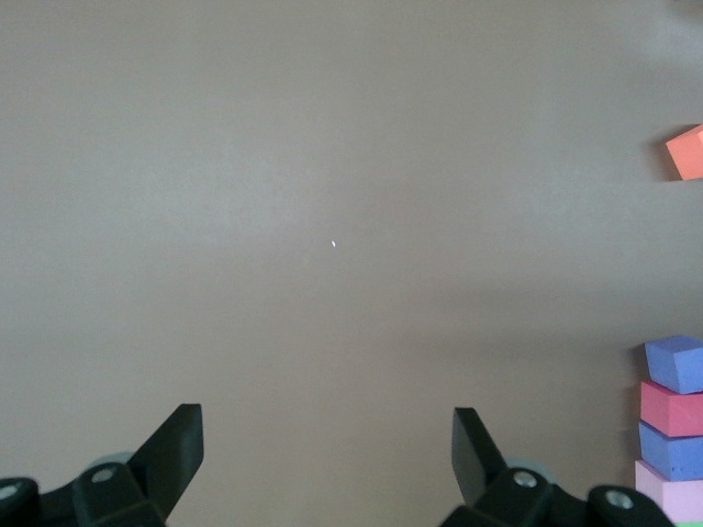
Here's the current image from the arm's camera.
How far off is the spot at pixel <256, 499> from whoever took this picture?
~66.5 centimetres

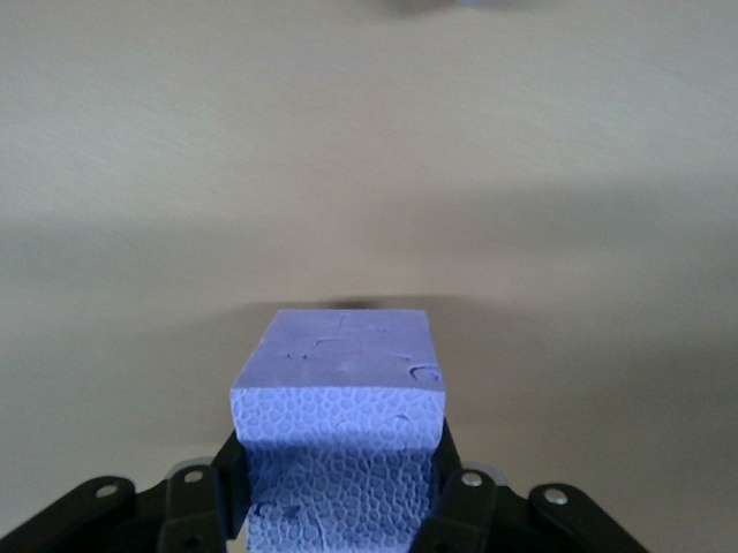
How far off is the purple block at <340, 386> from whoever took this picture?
~12.5 centimetres

